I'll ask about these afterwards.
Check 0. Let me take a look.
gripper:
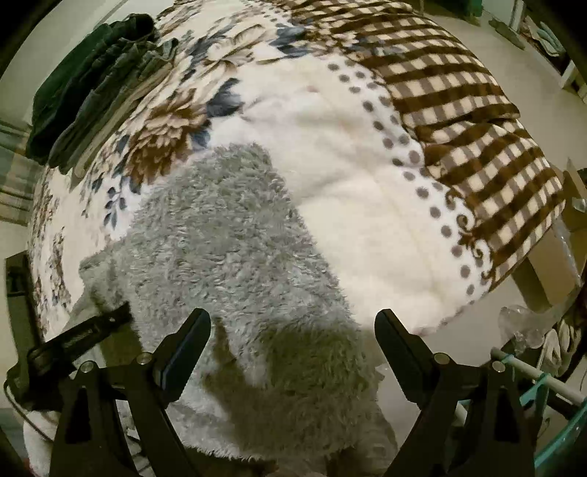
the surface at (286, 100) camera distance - 7.3 inches
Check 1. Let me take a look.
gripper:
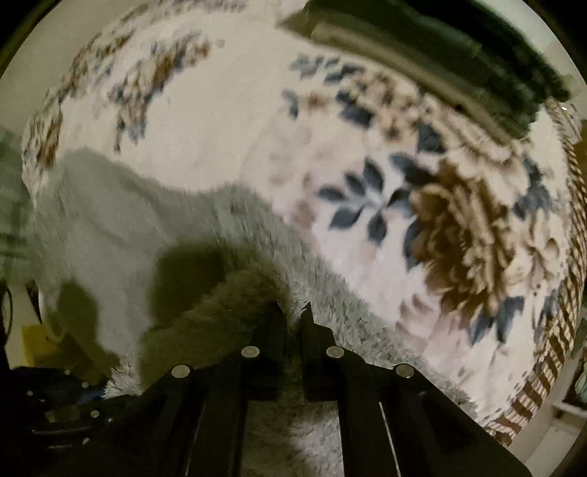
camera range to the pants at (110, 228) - 7.8 inches
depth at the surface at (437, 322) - 6.8 inches
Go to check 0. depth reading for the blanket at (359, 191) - 7.1 inches
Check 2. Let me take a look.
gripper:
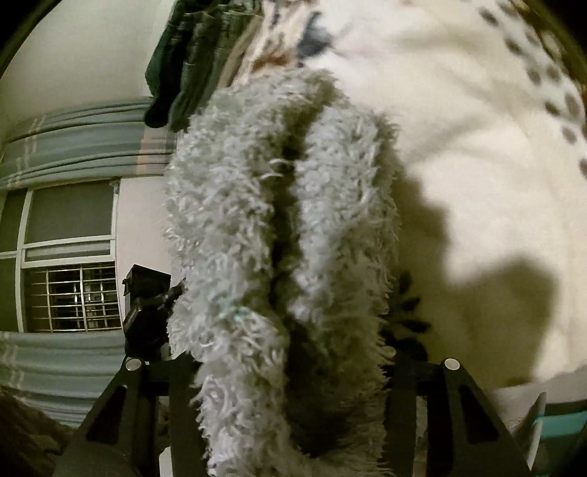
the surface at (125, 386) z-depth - 2.1 inches
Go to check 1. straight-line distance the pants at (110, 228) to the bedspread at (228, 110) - 7.2 inches
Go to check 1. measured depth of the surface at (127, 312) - 7.3 inches
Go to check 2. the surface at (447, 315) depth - 4.0 inches
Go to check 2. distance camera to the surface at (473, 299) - 3.6 inches
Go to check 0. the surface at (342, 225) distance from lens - 7.0 inches
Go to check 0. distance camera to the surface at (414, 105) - 6.3 inches
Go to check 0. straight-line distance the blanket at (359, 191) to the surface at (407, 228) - 2.0 inches
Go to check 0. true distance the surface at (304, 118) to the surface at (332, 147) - 1.5 inches
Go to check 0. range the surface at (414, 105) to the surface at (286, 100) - 4.8 inches
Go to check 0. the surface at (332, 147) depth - 7.2 inches
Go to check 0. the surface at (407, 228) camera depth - 6.9 inches
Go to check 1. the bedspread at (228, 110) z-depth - 8.3 inches
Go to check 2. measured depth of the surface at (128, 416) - 1.6 inches
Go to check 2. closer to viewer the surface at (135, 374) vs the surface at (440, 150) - The surface at (135, 374)
